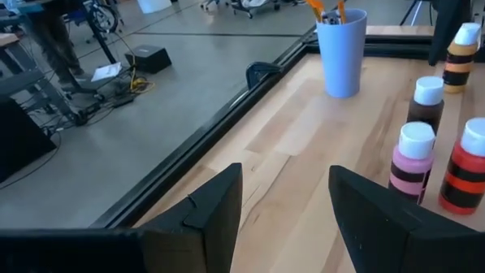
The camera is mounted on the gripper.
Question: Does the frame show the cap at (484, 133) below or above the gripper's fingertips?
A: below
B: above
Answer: B

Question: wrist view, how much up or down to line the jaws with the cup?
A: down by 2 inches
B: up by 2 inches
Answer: B

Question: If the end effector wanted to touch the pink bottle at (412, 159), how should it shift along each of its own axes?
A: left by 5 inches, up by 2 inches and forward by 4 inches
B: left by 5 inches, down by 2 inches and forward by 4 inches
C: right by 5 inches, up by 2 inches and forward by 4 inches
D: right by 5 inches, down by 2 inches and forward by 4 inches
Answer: D

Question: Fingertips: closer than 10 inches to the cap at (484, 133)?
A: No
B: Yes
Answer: B

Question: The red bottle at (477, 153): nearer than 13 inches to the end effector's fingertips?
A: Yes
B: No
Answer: A

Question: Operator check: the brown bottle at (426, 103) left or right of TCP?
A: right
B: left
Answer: A

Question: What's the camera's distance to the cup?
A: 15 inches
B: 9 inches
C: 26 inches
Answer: A

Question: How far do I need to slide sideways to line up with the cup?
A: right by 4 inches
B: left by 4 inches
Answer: A

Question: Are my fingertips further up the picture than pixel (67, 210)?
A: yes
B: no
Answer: A

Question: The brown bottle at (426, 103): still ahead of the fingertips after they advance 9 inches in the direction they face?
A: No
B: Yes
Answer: A

